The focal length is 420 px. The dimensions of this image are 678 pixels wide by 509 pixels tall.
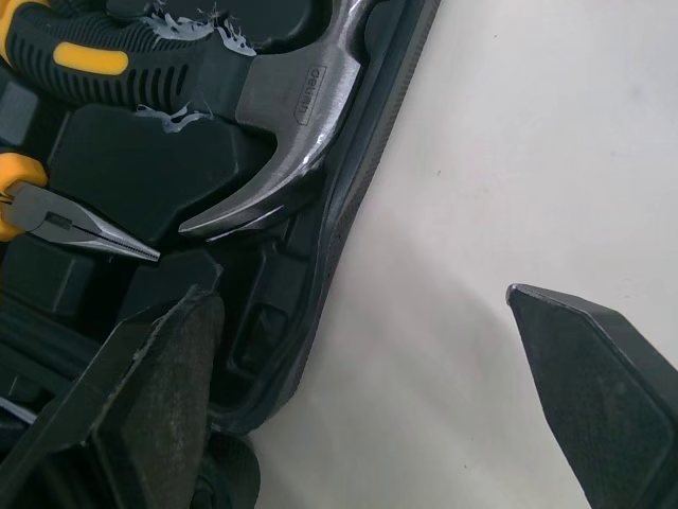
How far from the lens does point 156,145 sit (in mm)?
147

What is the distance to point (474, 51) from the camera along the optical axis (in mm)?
146

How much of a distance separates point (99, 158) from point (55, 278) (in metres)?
0.047

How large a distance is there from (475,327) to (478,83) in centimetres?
8.4

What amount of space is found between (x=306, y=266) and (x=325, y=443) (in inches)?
2.37

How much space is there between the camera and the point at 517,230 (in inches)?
5.21

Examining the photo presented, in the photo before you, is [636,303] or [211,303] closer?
[211,303]

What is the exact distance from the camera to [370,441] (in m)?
0.134

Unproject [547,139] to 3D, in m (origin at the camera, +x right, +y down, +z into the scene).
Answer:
(0.069, -0.037, 0.135)

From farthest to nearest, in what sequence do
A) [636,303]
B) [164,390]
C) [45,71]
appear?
[45,71], [636,303], [164,390]

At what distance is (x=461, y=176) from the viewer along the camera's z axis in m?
0.140

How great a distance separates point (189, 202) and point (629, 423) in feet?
0.426

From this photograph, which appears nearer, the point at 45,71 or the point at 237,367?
the point at 237,367

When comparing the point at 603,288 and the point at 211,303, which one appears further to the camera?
the point at 603,288

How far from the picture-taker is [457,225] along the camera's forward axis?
0.137 metres

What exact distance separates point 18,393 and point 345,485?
0.413 feet

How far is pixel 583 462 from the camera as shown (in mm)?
72

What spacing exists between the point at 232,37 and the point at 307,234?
0.251 feet

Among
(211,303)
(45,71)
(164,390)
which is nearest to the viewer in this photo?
(164,390)

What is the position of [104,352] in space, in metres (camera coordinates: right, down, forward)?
(-0.036, 0.015, 0.063)

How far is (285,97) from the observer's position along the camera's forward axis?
0.136 m

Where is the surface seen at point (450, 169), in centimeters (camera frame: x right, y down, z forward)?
(3.8, -2.9, 14.1)

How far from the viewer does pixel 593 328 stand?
6.9 centimetres
